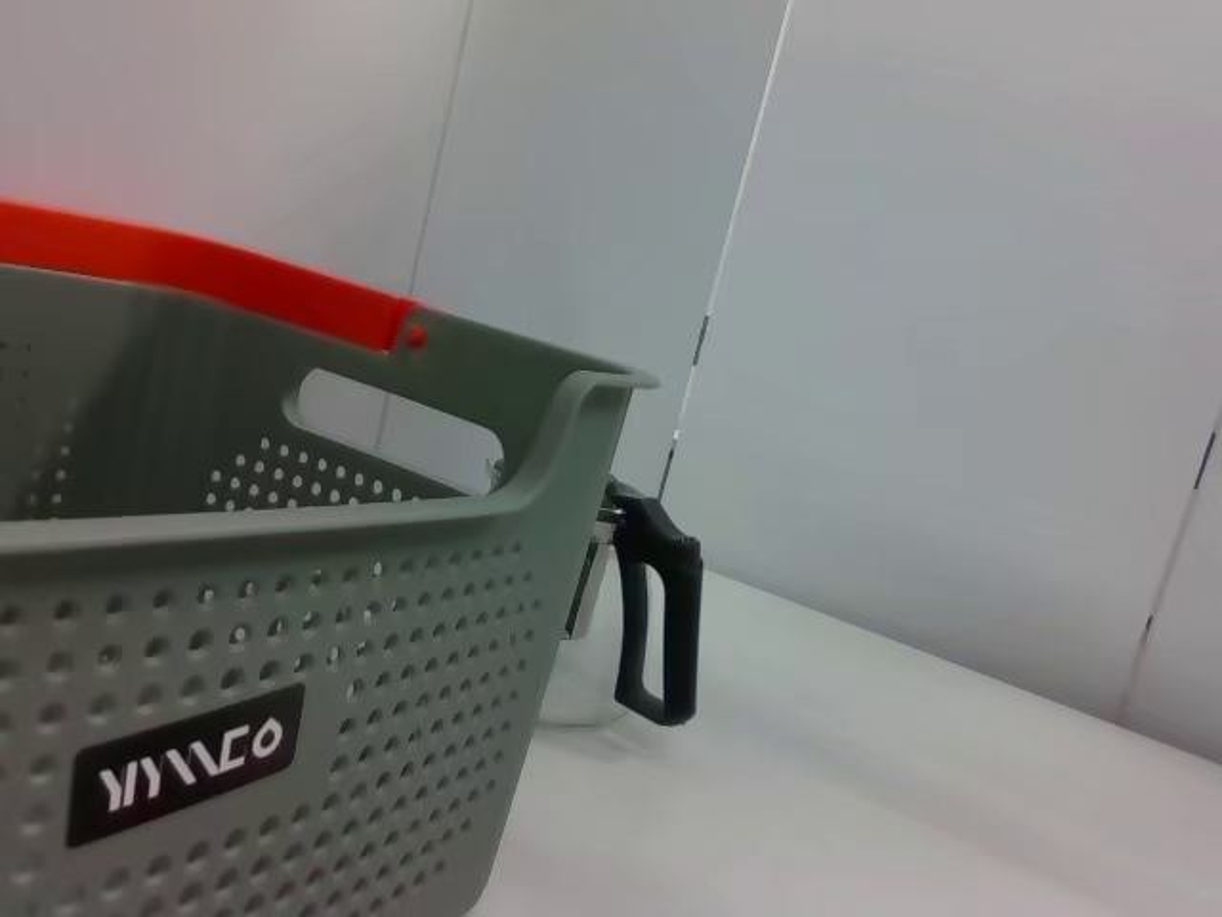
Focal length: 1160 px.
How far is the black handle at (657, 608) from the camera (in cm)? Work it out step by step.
Actual size ≈ 10.9 cm
Endpoints: (655, 500), (661, 725)
Size in the image = √((661 − 655)² + (725 − 500)²) = 225 px
Distance from the camera = focal length × actual size ÷ size in the image = 1160 × 10.9 ÷ 225 = 56.2 cm
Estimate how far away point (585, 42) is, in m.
0.711
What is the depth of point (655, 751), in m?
0.583
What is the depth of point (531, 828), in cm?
47.6
